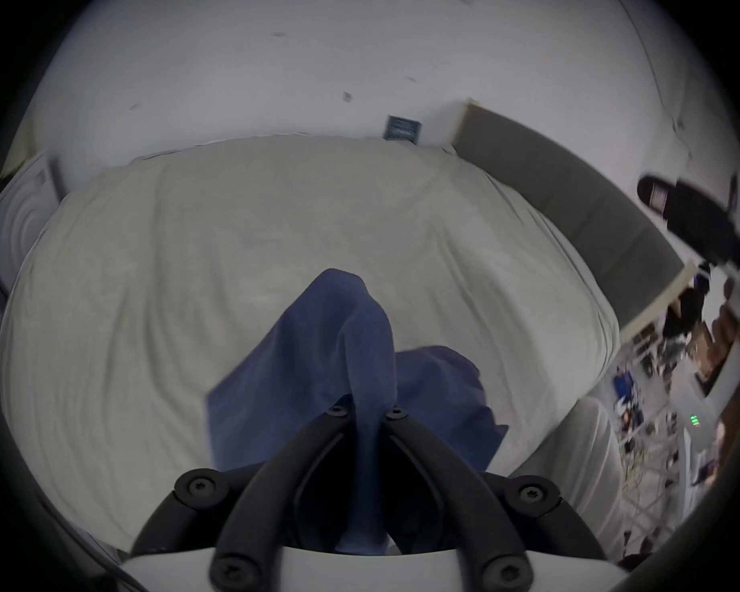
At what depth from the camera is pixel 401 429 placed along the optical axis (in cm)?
7.5

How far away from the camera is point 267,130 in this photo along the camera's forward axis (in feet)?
2.503

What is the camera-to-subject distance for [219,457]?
14.6 centimetres

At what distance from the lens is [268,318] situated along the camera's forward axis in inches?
9.95

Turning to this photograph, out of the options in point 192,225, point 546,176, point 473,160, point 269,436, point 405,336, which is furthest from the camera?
point 473,160

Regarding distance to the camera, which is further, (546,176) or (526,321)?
(546,176)

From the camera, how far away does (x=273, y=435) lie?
16.5 cm

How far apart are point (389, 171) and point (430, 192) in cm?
14.2

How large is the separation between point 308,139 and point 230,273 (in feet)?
2.341

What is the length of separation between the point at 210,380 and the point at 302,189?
15.77 inches

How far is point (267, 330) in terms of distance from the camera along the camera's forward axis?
244mm

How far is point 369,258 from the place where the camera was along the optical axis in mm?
349

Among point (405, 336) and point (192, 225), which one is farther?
point (192, 225)

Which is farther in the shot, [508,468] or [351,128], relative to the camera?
[351,128]

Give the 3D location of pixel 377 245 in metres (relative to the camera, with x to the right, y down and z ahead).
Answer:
(0.013, -0.084, 0.371)

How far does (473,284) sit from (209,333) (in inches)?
15.68

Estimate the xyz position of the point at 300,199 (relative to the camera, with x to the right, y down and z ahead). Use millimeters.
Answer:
(-138, -189, 411)

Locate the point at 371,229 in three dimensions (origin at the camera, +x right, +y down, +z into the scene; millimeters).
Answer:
(3, -117, 392)

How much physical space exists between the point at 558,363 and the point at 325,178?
0.622 metres

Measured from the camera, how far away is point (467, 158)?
0.893m

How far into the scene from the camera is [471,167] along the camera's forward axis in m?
0.809

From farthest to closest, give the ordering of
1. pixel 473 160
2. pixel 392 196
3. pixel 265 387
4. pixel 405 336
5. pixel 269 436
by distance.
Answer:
pixel 473 160 → pixel 392 196 → pixel 405 336 → pixel 265 387 → pixel 269 436

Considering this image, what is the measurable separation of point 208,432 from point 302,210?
0.374 metres
